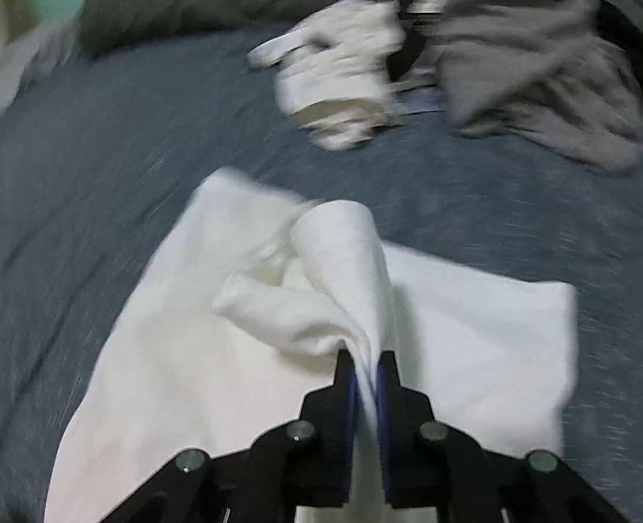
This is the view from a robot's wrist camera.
What distance is the white garment at (164, 366) from the camera at? 167 mm
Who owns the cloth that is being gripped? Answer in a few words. Can't tell from the photo.
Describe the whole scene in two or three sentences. A black two-fingered gripper is pinching a piece of white fabric that lies partly bunched up on a dark blue-grey sheet. Further back, crumpled cream and grey fabrics lie in a loose pile.
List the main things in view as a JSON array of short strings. ["black gripper", "white cloth", "cream and white crumpled fabric", "grey crumpled fabric", "dark blue-grey sheet"]
Which of the surface at (467, 138) or the surface at (589, 406) is the shorter distance from the camera? The surface at (589, 406)
Using depth, how far is the white garment at (164, 366) from the surface at (360, 171)? 193 mm
